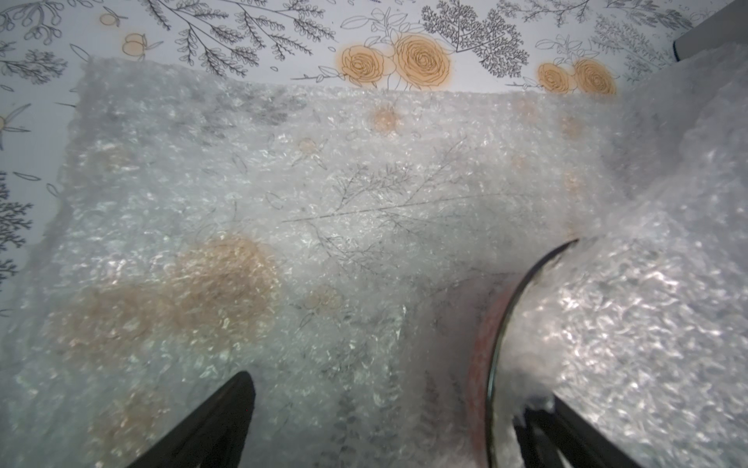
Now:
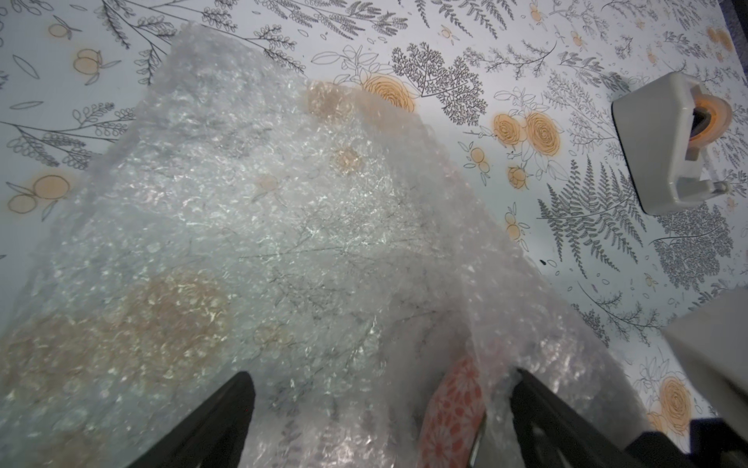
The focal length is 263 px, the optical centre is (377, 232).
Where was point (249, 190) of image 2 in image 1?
[288, 155]
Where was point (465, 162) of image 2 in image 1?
[511, 115]
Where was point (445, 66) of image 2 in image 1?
[479, 19]
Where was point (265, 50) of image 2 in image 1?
[295, 20]
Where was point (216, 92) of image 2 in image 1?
[251, 64]
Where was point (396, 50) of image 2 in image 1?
[426, 9]
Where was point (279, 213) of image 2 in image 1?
[320, 176]
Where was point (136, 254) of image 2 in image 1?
[185, 221]
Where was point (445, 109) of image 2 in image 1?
[484, 62]
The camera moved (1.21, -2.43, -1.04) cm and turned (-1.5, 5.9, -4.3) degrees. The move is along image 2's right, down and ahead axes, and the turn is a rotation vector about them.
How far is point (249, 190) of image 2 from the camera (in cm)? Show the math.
Same point in image 1: (288, 155)
Lens distortion: small
Without the rotation = (288, 155) rotated by (1.5, -5.9, 4.3) degrees = (262, 136)
Parallax in y = 136 − 190 = -54 px
Pixels from centre = 136 − 232 = -96 px
Depth = (focal length × move down − pixels from centre × move ahead) / parallax = (263 × (-2.43) − (-96) × (-1.04)) / (-54) = (-639.09 − 99.84) / (-54) = -738.93 / (-54) = 13.7 cm
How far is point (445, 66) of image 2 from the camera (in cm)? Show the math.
Same point in image 1: (479, 19)
Lens distortion: small, but non-square pixels can throw off triangulation
Depth ≈ 20.8 cm
